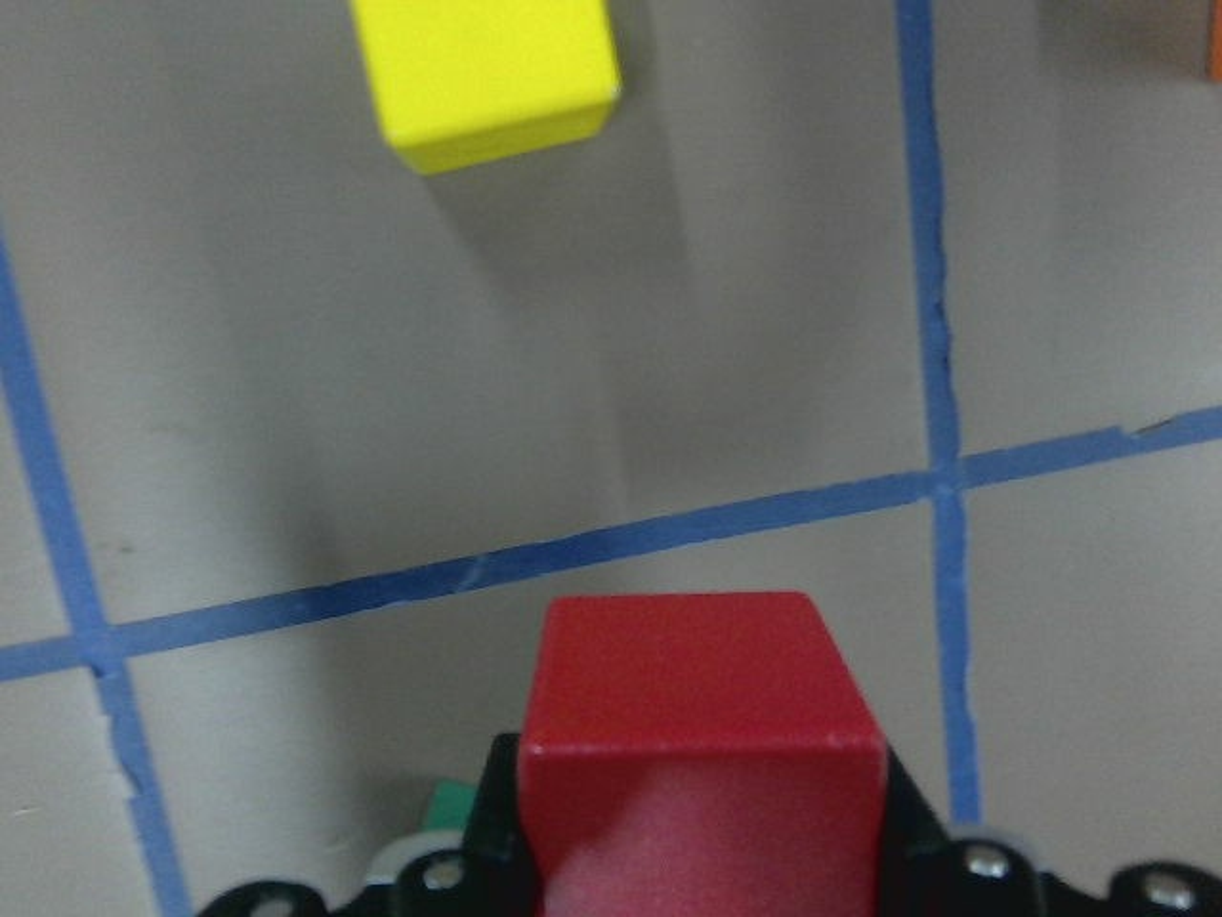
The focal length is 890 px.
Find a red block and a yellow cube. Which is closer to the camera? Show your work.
Red block: pixel (701, 759), depth ≈ 12.3 cm
Yellow cube: pixel (478, 81), depth ≈ 18.7 cm
Depths: 12.3 < 18.7
Closer: red block
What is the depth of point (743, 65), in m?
0.228
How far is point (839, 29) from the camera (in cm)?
22.8
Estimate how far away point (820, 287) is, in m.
0.244
